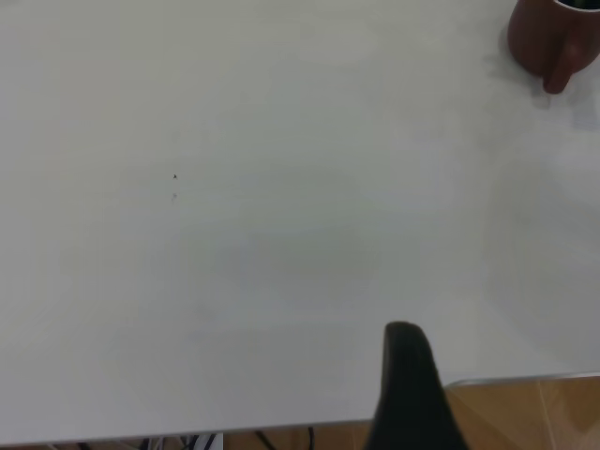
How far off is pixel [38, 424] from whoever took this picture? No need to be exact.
47 cm.

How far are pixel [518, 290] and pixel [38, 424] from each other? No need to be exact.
41 cm.

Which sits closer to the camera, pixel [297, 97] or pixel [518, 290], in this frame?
Pixel [518, 290].

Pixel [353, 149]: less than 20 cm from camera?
No.

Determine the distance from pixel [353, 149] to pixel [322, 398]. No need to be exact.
24 cm.

